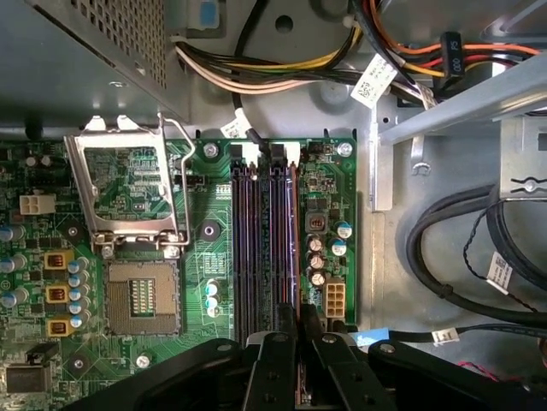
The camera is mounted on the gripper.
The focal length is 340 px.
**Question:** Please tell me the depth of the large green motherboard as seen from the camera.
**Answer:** 18.5cm.

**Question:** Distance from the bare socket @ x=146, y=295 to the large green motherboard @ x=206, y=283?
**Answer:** 3.3cm.

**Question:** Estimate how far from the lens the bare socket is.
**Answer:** 18.5cm.

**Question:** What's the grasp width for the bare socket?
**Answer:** 4.0cm.

